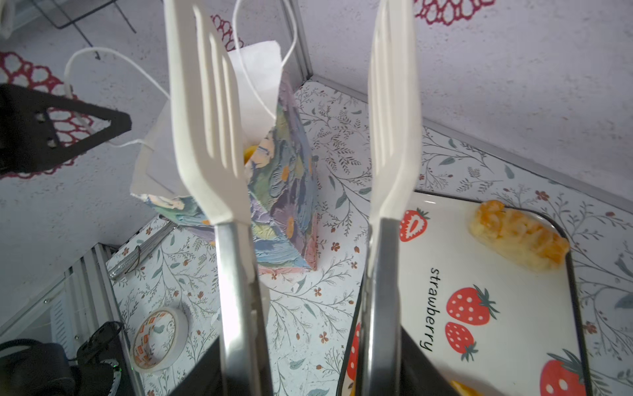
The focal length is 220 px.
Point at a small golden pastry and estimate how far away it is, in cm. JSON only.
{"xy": [504, 228], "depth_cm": 31.6}
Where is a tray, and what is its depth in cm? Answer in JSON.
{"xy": [522, 353], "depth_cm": 28.1}
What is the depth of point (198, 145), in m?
0.064
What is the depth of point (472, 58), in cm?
38.8
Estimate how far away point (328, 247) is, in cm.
41.1
